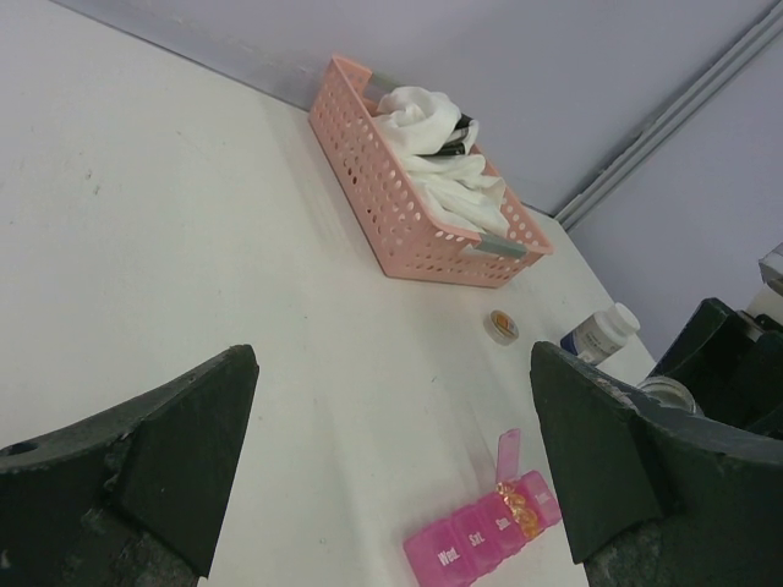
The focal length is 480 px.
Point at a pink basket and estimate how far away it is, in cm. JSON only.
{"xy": [417, 247], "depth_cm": 44.6}
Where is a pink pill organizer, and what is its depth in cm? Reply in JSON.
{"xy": [463, 547], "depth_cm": 29.1}
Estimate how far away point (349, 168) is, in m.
0.527
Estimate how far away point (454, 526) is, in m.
0.297
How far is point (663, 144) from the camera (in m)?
0.858
